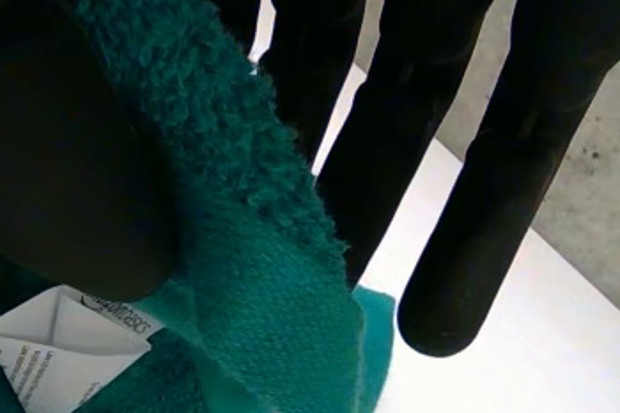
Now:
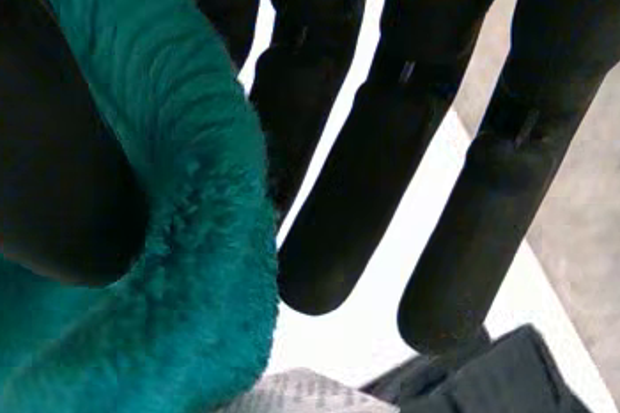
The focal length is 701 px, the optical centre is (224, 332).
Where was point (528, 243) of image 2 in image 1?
out of view
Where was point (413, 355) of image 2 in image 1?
out of view
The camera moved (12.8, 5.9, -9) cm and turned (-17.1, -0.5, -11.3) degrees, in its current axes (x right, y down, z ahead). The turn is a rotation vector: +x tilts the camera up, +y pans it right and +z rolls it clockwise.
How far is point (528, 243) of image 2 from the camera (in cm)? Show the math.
Match in image 1: out of view, so can't triangulate
Depth ≈ 66.8 cm
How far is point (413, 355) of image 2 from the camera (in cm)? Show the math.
Match in image 1: out of view, so can't triangulate
Depth ≈ 47.2 cm
